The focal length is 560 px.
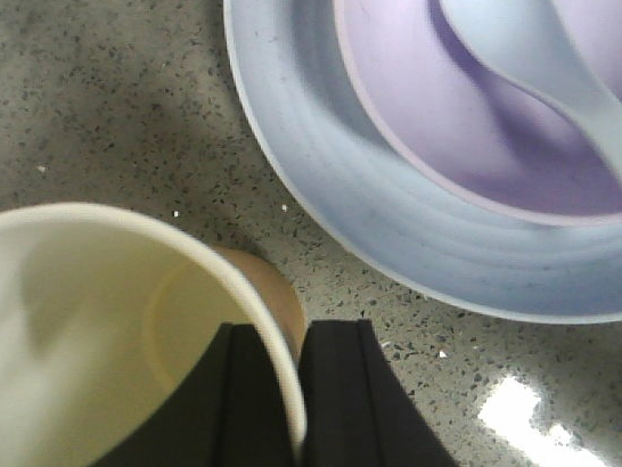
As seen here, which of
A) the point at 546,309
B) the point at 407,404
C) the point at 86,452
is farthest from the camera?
the point at 546,309

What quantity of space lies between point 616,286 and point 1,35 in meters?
0.257

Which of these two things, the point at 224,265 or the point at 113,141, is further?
the point at 113,141

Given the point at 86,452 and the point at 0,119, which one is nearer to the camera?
the point at 86,452

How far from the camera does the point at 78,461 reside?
14.3cm

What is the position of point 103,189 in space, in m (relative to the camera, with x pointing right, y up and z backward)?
(-0.086, 0.018, -0.231)

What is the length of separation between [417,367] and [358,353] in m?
0.133

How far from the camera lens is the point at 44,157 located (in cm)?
23.4

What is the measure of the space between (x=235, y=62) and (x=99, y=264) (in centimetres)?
9.4

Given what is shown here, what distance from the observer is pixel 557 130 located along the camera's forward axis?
19.9cm

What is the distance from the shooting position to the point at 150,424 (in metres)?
0.075

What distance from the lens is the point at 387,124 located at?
6.25 inches

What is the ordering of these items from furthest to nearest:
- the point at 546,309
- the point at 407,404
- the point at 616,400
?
the point at 616,400 → the point at 546,309 → the point at 407,404

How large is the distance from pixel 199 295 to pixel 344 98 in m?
0.091

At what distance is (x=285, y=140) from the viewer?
0.204m

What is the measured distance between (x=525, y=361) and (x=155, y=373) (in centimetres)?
13.6

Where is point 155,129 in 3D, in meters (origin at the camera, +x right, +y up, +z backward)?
(-0.064, 0.043, -0.230)

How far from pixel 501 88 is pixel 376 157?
51mm

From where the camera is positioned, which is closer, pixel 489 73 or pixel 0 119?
pixel 489 73

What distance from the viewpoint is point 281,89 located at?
208 millimetres

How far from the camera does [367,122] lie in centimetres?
21.3

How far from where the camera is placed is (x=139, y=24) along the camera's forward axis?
0.230 metres

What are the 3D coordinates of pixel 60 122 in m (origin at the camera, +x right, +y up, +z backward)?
(-0.104, 0.046, -0.233)
